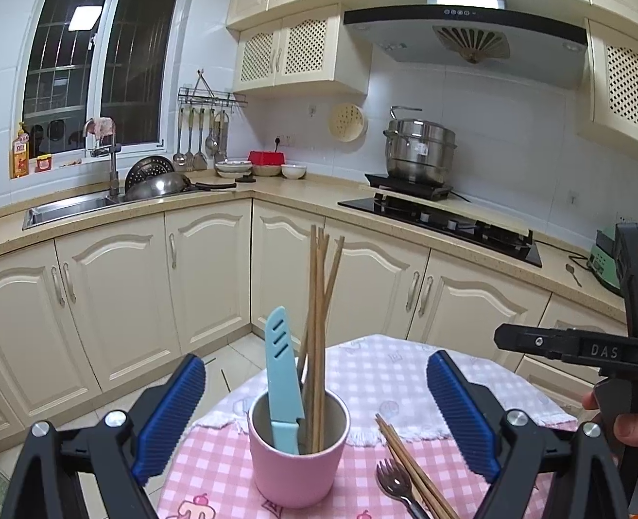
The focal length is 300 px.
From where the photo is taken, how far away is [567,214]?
980mm

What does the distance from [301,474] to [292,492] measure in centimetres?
3.8

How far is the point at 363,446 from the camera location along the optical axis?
293 mm

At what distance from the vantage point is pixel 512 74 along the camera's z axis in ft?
3.141

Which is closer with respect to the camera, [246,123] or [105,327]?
[105,327]

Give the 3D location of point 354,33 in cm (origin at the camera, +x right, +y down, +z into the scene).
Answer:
(17.8, -112.2, 116.8)

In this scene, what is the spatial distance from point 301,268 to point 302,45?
111.2 centimetres

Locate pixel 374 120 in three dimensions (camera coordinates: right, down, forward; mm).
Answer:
(295, -742, 1455)

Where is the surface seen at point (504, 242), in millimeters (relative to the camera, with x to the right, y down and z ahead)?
(662, -68, 924)

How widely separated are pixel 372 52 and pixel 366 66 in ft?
0.383

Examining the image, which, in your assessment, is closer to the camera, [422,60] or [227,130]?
[422,60]

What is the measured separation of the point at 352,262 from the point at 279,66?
44.21 inches

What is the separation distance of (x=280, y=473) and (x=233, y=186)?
120.6cm

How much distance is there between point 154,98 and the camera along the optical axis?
1.328 meters

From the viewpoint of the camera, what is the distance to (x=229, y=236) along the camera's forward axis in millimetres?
1272

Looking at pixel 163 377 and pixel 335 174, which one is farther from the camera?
pixel 335 174

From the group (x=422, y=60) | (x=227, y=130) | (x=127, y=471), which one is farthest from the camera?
(x=227, y=130)

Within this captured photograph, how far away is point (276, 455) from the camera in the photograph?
0.177 meters

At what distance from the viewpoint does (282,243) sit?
1.263 metres

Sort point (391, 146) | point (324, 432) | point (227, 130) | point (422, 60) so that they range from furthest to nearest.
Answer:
point (227, 130) > point (422, 60) > point (391, 146) > point (324, 432)

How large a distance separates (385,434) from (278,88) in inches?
66.25

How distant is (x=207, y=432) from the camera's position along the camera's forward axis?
28.4cm

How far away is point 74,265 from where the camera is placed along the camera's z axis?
2.419 feet
